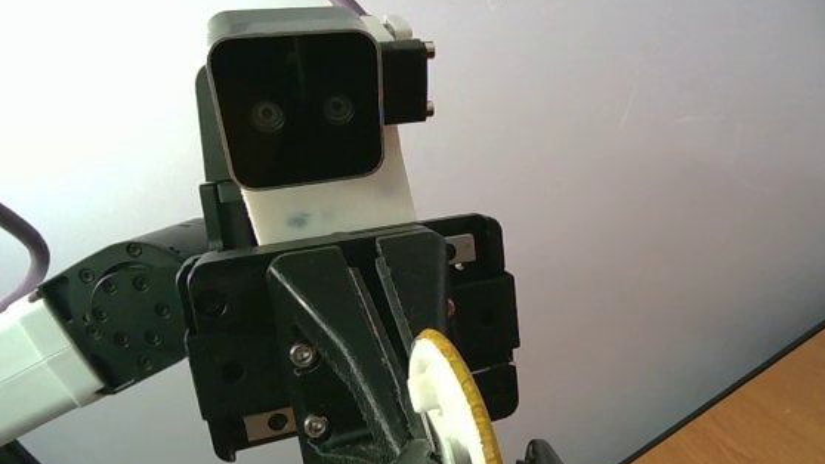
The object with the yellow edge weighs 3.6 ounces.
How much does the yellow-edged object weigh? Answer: 3.6 ounces
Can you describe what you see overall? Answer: A black and white robot arm with a two-lens camera unit on top fills much of the view, and a white object with a yellow edge is at its black gripper. Behind it is a plain pale wall, with a bit of brown wooden surface in the lower right corner.
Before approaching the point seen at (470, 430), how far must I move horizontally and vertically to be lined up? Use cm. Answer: 0.2 to the left / 1.4 up
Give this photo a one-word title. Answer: Robotics
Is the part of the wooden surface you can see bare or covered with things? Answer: The visible part of the wooden surface is bare.
